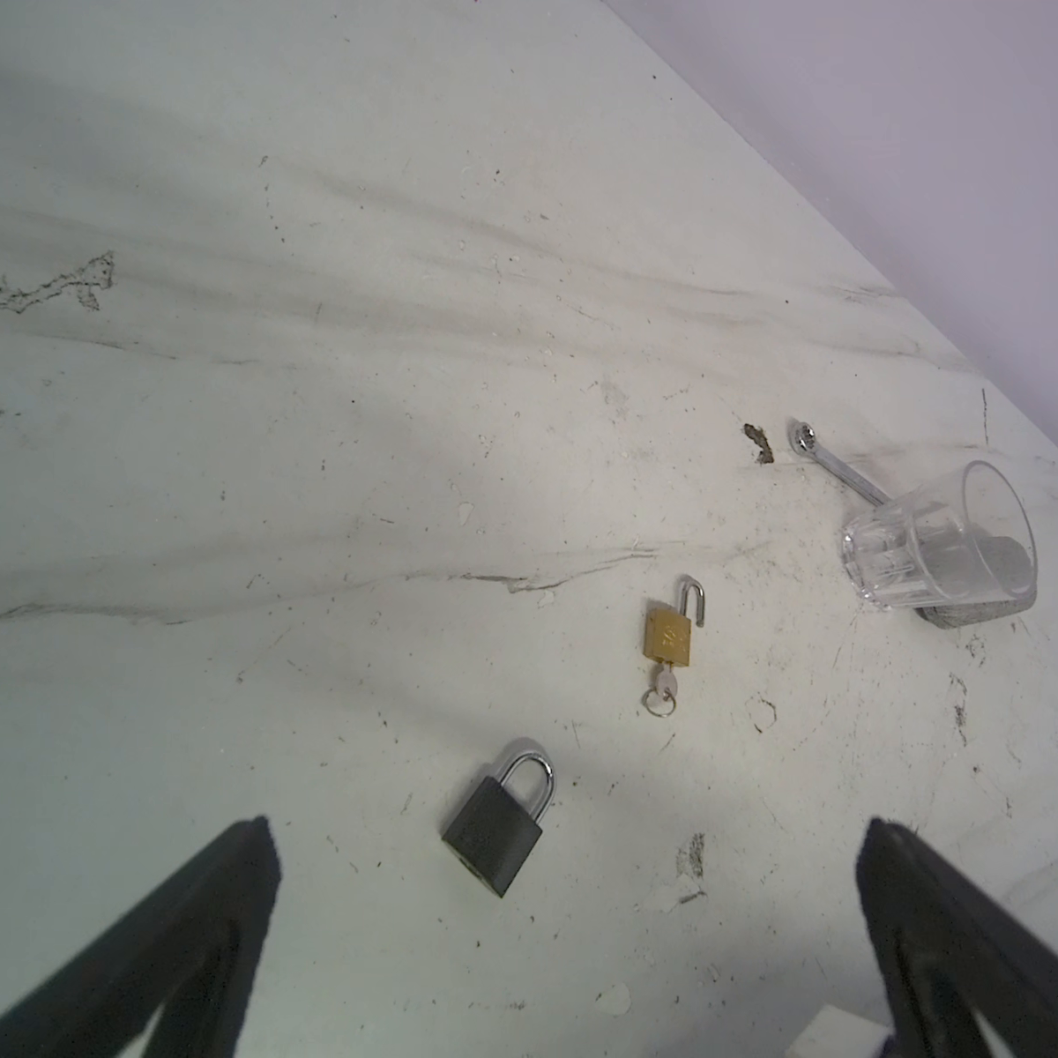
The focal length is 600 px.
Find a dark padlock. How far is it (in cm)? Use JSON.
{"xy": [493, 835], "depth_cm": 23.7}
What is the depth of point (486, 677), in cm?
26.4
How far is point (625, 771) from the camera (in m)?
0.288
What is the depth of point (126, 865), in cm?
18.7
